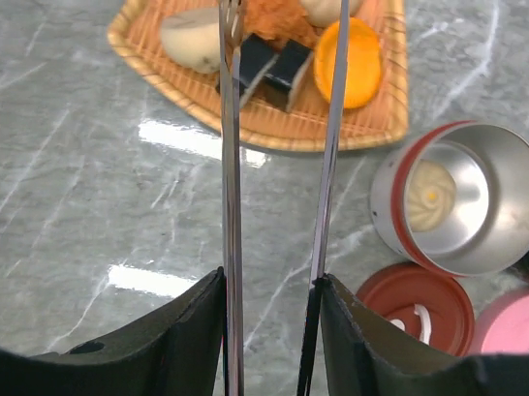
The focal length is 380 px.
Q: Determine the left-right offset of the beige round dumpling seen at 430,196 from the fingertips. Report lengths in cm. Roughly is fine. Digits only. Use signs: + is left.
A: -11
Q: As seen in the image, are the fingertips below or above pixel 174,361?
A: above
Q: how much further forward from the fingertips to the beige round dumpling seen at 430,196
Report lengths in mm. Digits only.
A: 128
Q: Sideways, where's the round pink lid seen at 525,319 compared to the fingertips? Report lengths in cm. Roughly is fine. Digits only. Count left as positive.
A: -22
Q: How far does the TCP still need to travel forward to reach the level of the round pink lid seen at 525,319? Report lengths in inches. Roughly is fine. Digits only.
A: 3
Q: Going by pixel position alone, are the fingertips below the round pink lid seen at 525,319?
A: no
